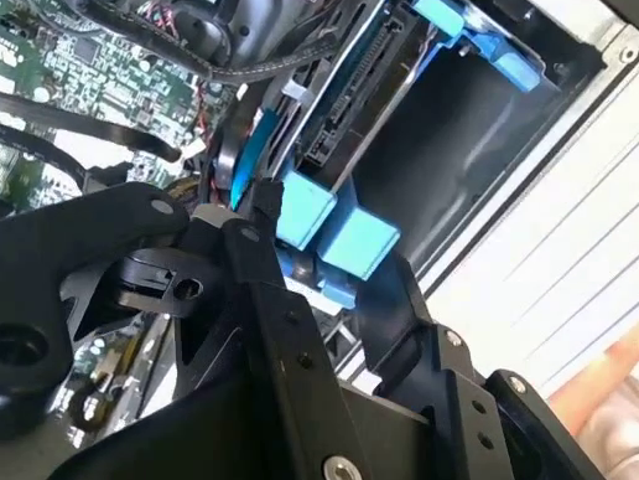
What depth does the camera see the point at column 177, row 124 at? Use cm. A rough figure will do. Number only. 30
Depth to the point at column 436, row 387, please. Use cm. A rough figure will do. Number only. 10
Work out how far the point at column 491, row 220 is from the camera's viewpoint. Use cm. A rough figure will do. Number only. 18
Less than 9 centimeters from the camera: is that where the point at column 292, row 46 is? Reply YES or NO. NO.
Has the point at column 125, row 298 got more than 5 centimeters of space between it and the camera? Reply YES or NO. YES.
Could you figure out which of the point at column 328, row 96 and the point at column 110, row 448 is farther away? point at column 328, row 96
